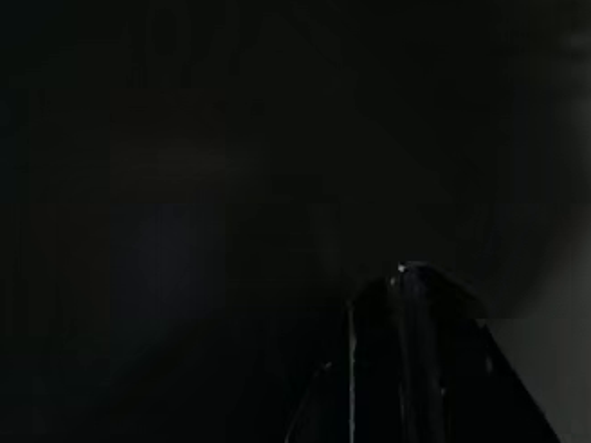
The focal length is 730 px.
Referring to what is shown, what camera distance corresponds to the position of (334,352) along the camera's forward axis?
0.273ft

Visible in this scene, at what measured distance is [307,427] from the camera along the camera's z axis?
0.078 m

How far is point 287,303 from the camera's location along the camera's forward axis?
10.4cm

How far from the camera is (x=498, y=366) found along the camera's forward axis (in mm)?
82

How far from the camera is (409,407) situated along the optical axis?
7.4cm
